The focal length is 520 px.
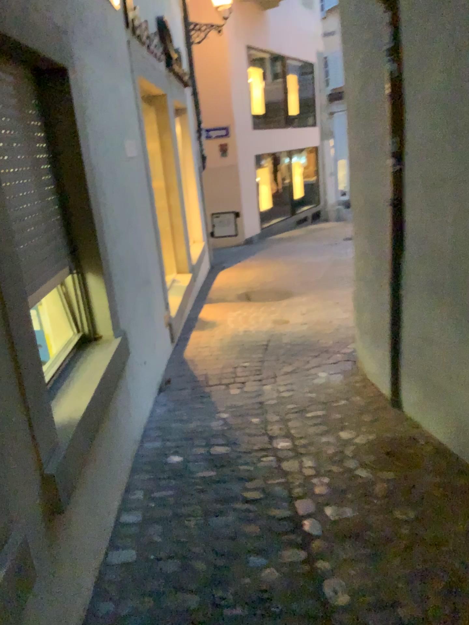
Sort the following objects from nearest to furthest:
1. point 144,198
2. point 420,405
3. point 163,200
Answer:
1. point 420,405
2. point 144,198
3. point 163,200

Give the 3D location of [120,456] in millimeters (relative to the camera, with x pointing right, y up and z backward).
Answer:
(-500, -665, -2291)

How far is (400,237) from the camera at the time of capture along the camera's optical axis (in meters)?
2.58

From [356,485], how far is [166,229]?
10.6 feet

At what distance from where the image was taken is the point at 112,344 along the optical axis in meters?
2.32

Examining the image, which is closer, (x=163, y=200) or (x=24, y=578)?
(x=24, y=578)

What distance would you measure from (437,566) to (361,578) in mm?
255

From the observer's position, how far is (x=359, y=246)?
3.12m

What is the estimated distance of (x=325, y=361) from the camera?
148 inches

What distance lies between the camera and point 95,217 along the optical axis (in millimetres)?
2346

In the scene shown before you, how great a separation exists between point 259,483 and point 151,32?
412 centimetres

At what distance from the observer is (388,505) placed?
2.07 m

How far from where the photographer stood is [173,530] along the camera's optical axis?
2.04 metres

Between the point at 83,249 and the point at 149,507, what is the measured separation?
114cm

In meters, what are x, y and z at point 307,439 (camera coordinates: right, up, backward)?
(0.38, -0.69, -2.69)

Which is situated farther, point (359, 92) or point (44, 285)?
point (359, 92)

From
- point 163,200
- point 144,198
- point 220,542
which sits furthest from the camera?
point 163,200

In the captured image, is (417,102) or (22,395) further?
(417,102)

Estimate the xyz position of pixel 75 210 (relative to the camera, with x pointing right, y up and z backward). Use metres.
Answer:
(-0.68, 0.41, -2.24)

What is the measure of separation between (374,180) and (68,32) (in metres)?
1.66

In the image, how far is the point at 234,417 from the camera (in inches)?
119

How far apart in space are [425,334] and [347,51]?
158 centimetres

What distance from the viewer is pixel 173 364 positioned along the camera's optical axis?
13.3ft
